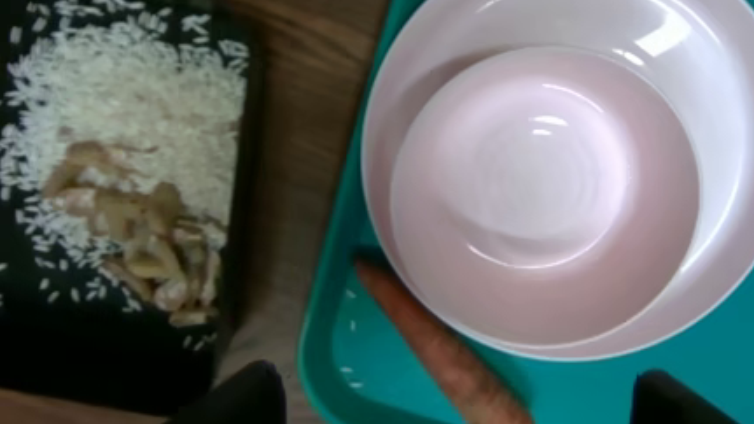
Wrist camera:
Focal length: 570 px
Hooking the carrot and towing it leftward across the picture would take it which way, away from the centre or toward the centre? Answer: Toward the centre
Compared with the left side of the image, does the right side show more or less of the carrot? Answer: More
